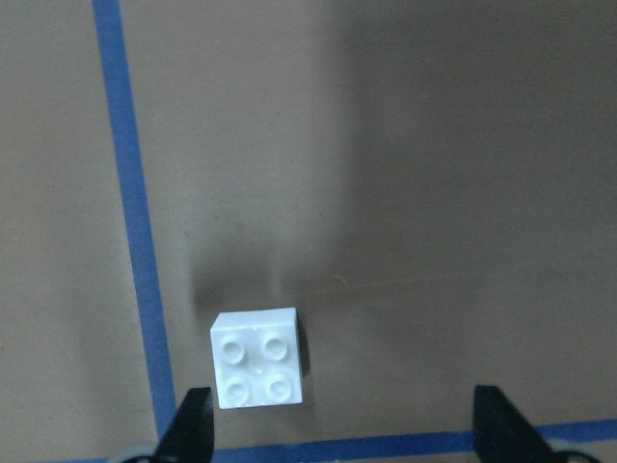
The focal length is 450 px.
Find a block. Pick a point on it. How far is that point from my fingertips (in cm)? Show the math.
Where the fingertips would meet: pixel (345, 393), depth: about 16.0 cm
Block: pixel (255, 356), depth: about 16.5 cm
Forward = object depth - fingertip depth = 16.5 - 16.0 = 0.5 cm
Right of the fingertips: about -3.3 cm
Down from the fingertips: about -1.2 cm
Distance = sqrt(forward^2 + right^2 + down^2) = sqrt(0.5^2 + (-3.3)^2 + (-1.2)^2) = 3.5 cm
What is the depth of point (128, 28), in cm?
17.0
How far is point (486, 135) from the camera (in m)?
0.175
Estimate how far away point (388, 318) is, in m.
0.186
